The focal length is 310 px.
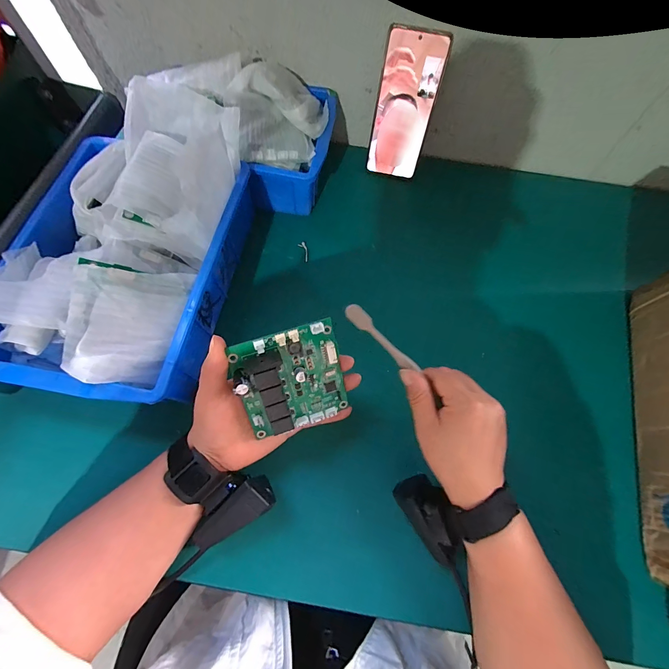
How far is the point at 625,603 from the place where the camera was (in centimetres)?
29.0

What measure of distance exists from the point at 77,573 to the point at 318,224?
1.396ft

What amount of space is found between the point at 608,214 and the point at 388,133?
348mm

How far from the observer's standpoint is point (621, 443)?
1.116ft

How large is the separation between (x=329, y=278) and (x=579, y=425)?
13.50 inches

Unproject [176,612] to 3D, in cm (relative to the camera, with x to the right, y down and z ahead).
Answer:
(-20.1, 35.5, 39.0)

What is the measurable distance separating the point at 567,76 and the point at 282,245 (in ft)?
1.37

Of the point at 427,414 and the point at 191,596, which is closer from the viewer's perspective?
the point at 427,414

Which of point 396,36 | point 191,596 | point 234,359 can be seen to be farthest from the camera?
point 191,596

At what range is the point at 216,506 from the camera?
26.5 cm

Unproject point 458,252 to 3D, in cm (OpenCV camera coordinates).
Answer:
(17.5, -11.6, 43.3)

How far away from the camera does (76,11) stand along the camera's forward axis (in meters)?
0.39

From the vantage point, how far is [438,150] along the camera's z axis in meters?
0.48

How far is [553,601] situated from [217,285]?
0.41 m

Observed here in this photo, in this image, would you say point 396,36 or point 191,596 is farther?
point 191,596

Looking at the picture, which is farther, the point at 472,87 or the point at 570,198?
the point at 570,198

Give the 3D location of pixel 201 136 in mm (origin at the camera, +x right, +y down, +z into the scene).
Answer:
(-114, -170, 263)

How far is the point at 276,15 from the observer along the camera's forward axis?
0.37 m

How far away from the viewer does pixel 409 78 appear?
384 millimetres

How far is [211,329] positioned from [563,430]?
0.42m

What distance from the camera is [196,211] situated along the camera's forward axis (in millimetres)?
283

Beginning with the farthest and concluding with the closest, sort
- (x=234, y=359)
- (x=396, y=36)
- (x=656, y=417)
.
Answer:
(x=396, y=36) > (x=656, y=417) > (x=234, y=359)

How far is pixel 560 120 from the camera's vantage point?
425mm
